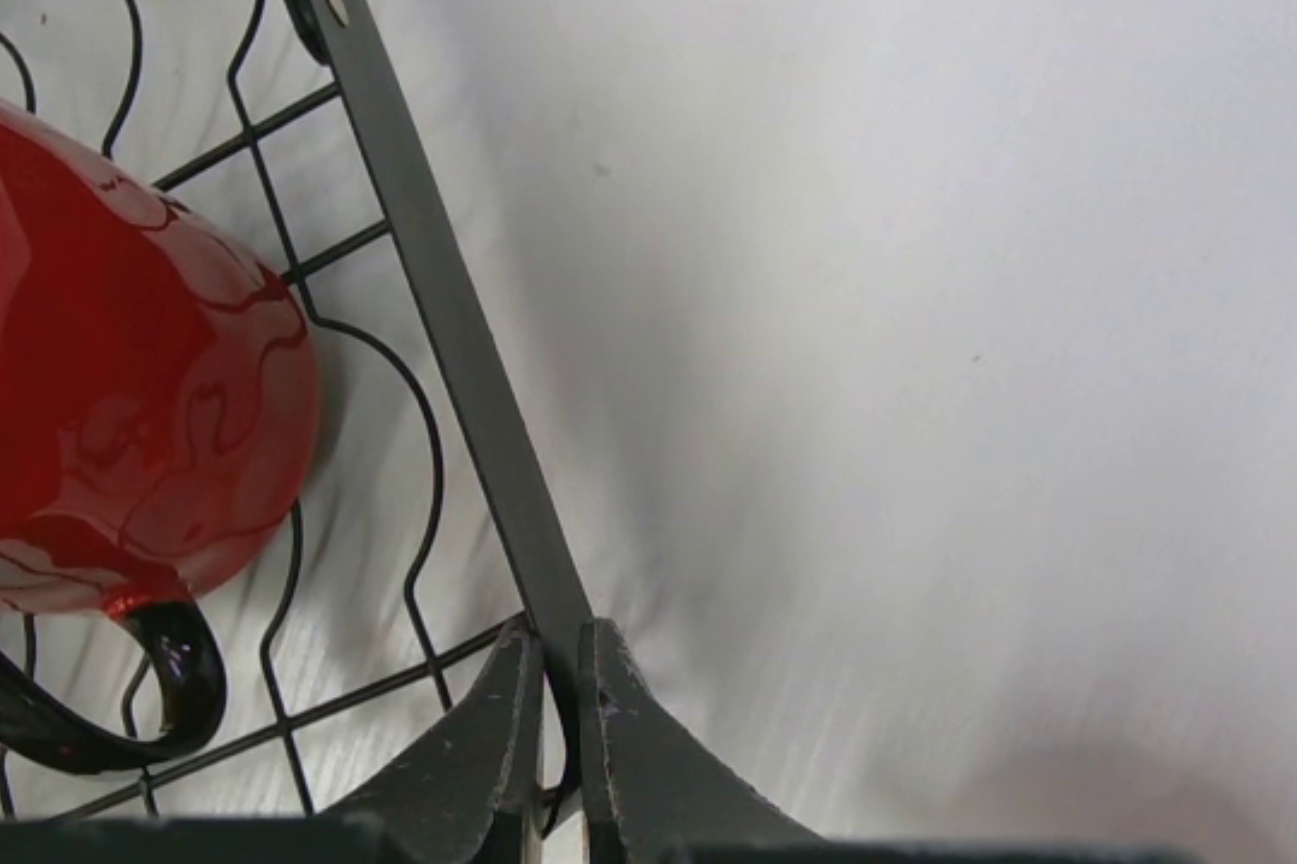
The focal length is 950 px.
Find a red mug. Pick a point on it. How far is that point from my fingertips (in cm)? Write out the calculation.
Where the fingertips would meet: at (568, 641), depth ≈ 14.9 cm
Red mug: at (70, 383), depth ≈ 13.6 cm
Forward = object depth - fingertip depth = 13.6 - 14.9 = -1.3 cm
Right of the fingertips ≈ -7.2 cm
Down from the fingertips ≈ -3.9 cm
Distance = √(forward² + right² + down²) = √((-1.3)² + (-7.2)² + (-3.9)²) = 8.3 cm
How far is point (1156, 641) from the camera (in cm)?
17.7
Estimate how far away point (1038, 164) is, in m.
0.19
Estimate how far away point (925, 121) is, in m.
0.20
